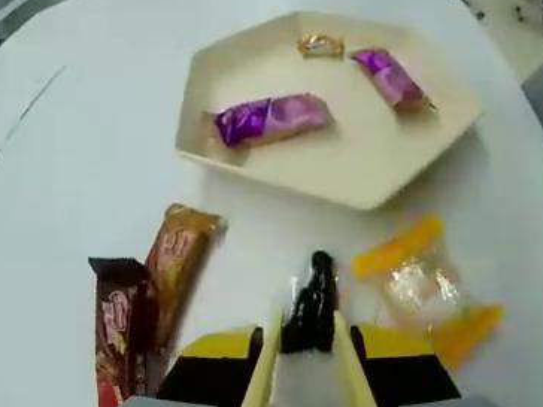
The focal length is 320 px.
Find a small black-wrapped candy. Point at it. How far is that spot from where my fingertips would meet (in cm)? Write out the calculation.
Where the fingertips would meet: pixel (296, 314), depth ≈ 12.4 cm
Small black-wrapped candy: pixel (314, 291), depth ≈ 14.8 cm
Forward = object depth - fingertip depth = 14.8 - 12.4 = 2.4 cm
Right of the fingertips ≈ 0.8 cm
Down from the fingertips ≈ -0.3 cm
Straight-line distance = sqrt(forward^2 + right^2 + down^2) = sqrt(2.4^2 + 0.8^2 + (-0.3)^2) = 2.5 cm
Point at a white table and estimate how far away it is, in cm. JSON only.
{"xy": [55, 152], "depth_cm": 22.7}
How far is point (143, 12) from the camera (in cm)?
40.0
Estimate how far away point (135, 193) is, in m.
0.195
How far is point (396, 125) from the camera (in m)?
0.212
